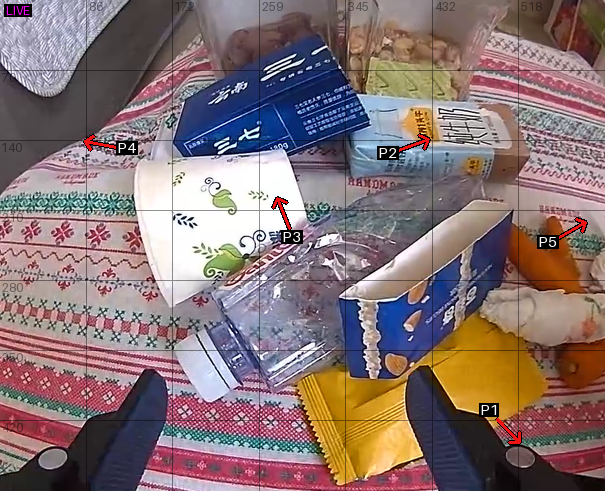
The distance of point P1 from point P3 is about 185 mm.
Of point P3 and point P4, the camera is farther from point P4.
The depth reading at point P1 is 184 mm.
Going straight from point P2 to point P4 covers 271 mm.
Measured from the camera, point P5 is 258 mm away.
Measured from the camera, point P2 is 235 mm away.
